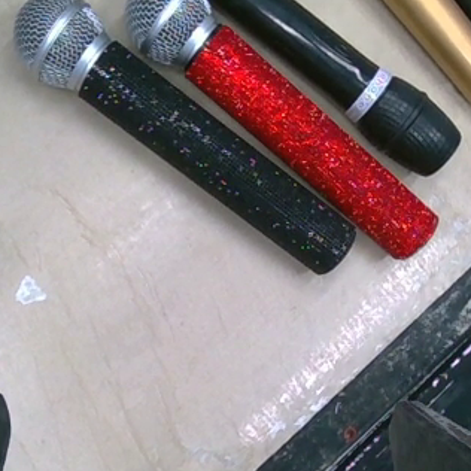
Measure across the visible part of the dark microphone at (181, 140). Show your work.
Real span ≈ 22.9 cm
Edge pixels: (23, 8), (333, 267)
Apparent span = sqrt((333 - 23)^2 + (267 - 8)^2) = 404 px
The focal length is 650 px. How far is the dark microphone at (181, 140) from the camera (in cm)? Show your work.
Distance = focal length * real span / apparent span = 650 * 22.9 / 404 = 36.8 cm
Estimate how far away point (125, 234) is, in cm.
40.0
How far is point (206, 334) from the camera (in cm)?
41.2
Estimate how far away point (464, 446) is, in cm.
10.7
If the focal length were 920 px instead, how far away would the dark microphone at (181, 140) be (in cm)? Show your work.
Distance = focal length * real span / apparent span = 920 * 22.9 / 404 = 52.1 cm
